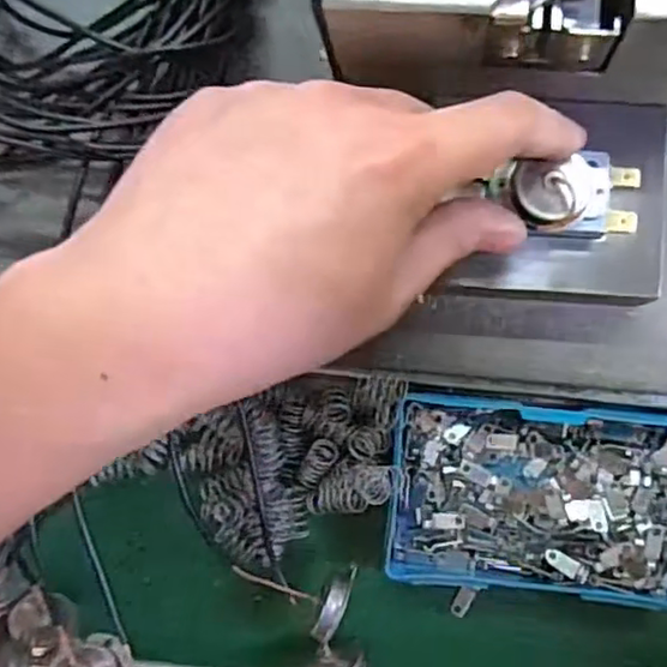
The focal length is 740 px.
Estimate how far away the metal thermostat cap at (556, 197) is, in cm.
23.7
